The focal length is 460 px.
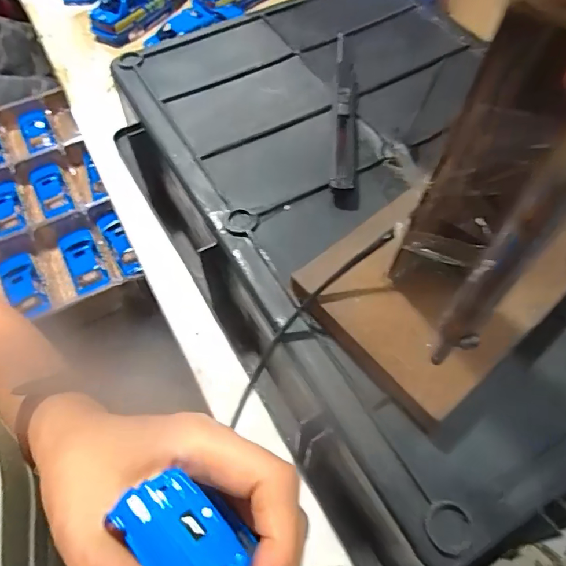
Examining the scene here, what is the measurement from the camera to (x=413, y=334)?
223 millimetres

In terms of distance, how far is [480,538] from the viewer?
0.622ft

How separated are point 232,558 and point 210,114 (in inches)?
11.29

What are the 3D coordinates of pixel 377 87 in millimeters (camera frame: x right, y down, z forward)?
(72, -149, 347)

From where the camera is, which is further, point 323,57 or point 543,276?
point 323,57

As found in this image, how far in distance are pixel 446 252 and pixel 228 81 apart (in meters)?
0.232

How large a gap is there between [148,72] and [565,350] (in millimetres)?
345

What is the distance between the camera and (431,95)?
1.110 ft

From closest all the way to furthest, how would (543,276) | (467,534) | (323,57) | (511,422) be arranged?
(467,534) < (511,422) < (543,276) < (323,57)

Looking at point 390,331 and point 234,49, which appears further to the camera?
point 234,49

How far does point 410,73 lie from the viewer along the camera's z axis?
351mm

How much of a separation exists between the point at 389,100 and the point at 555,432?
0.246 m

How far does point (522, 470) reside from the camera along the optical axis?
0.671 feet

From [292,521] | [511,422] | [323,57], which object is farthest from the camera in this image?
[323,57]

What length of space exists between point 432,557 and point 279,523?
3.24 inches

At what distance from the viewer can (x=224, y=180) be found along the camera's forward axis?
302 mm

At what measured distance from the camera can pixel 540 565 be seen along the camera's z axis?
0.259m

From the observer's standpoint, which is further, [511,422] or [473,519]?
[511,422]

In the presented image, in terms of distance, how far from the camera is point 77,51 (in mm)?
547

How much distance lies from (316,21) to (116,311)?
43.6 cm

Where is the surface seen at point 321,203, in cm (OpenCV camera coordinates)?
(2.5, -5.1, 29.0)

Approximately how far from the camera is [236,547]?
0.469ft

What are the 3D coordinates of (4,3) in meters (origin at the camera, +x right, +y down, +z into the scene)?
(-0.734, -0.738, 1.199)
